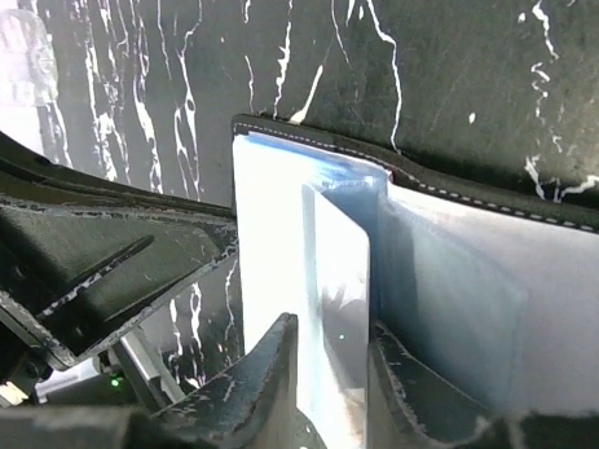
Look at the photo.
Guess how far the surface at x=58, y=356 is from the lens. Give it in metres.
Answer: Somewhere near 0.192 metres.
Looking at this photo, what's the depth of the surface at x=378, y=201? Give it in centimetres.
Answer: 13.3 centimetres.
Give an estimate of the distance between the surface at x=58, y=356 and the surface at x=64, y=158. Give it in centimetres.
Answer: Best guess: 34.6 centimetres.
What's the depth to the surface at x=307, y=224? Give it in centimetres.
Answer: It's 15.2 centimetres away.
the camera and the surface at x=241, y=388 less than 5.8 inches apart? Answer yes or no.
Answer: yes
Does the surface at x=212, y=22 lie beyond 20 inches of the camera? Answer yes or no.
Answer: no
